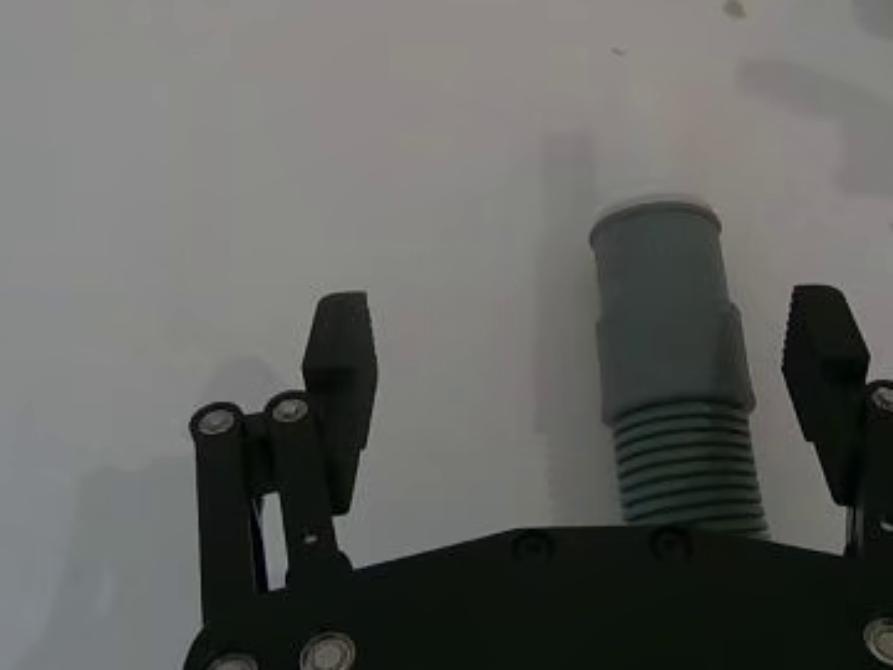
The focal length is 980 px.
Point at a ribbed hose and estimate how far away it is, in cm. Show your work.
Position in the image: (683, 452)
Edges: (618, 469), (755, 469)
Span in the image = 755 - 618 = 137 px
Physical span: about 2.2 cm
Depth = focal length * physical span / span in the image = 980 * 2.2 / 137 = 15.7 cm
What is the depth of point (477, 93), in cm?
22.4
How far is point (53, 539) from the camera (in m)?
0.18
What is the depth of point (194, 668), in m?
0.10
